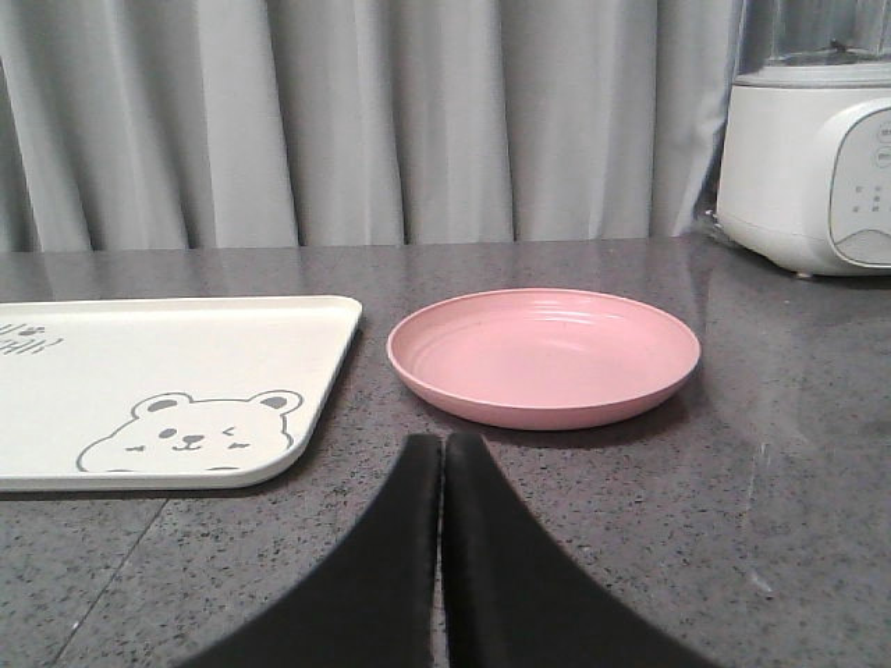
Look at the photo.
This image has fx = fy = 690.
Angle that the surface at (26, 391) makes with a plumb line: 90°
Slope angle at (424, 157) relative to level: 90°
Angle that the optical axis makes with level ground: 22°
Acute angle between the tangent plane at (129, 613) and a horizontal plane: 0°
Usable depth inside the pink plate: 2.3 centimeters
